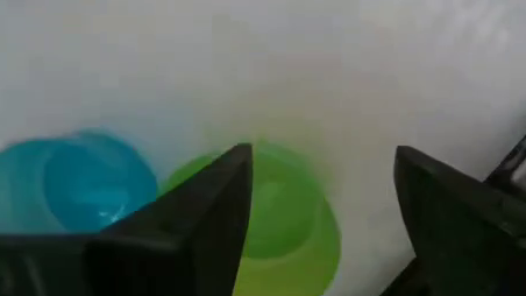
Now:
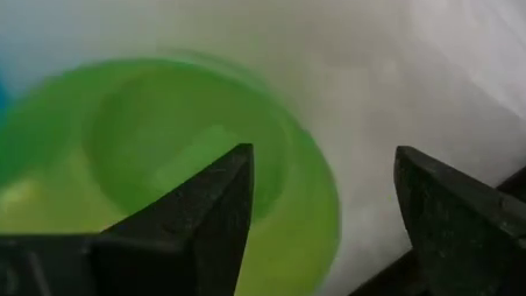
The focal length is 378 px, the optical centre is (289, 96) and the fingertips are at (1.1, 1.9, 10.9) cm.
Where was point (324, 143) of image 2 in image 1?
[339, 210]
